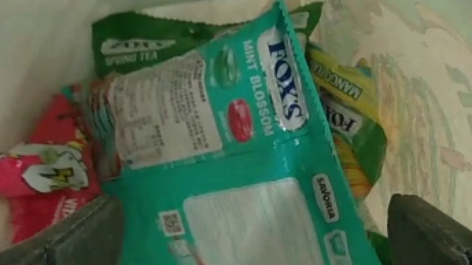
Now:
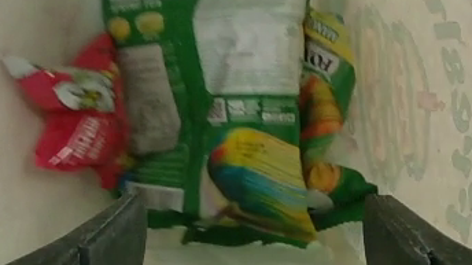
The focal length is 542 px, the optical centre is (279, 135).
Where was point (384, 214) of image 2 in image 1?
on the gripper
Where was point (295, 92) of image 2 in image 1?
moved
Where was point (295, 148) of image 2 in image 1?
moved
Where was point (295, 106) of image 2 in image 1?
moved
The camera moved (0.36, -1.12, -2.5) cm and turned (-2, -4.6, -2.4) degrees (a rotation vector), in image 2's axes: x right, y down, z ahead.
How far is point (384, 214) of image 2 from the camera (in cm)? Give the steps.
Same point in image 1: it moves with the camera, so can't triangulate
Depth by eye ~ 12.4 cm
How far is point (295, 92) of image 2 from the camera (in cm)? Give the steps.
Same point in image 1: it moved, so can't triangulate
Depth by eye ~ 29.3 cm
